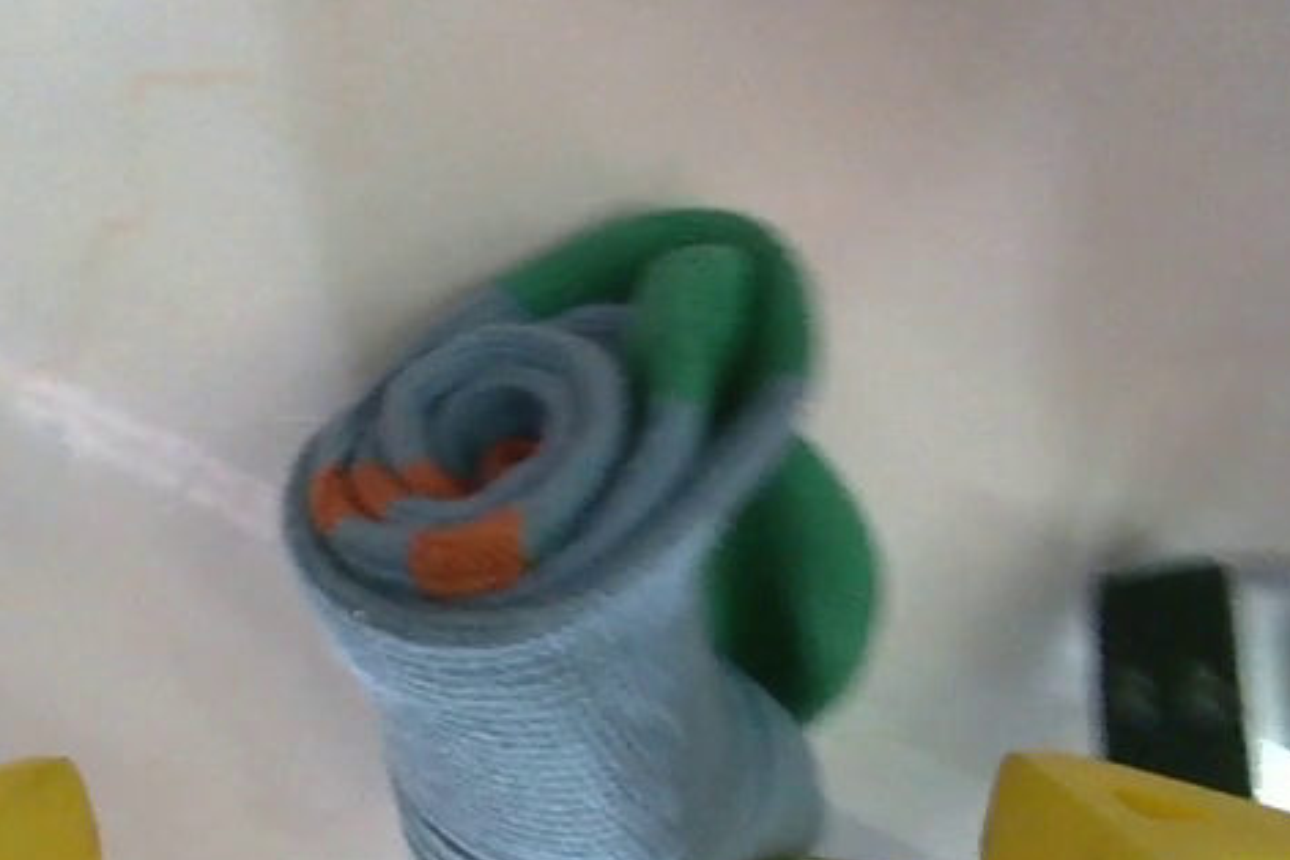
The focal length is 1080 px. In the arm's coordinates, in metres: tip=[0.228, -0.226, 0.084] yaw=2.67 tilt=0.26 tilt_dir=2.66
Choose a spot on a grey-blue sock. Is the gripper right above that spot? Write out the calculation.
Grey-blue sock: pixel (557, 661)
Going straight down, the gripper lands at: (491, 685)
Offset right in the image ≈ 0.007 m
Offset up in the image ≈ 0.002 m
Image right, in the arm's axes = (cos(yaw), sin(yaw)) = (cos(2.67), sin(2.67)) = (-0.891, 0.454)
Image up, in the arm's axes = (-sin(yaw), cos(yaw)) = (-0.454, -0.891)
Move = offset right * image right + offset up * image up = 0.007 * (-0.891, 0.454) + 0.002 * (-0.454, -0.891) = (-0.007, 0.001) m
Target = tip + move = (0.228, -0.226) + (-0.007, 0.001) = (0.221, -0.225) m
Length of the move = sqrt((-0.007)^2 + 0.001^2) = 0.007 m
Lined up (within 0.02 m)? 0.007 < 0.02, so yes
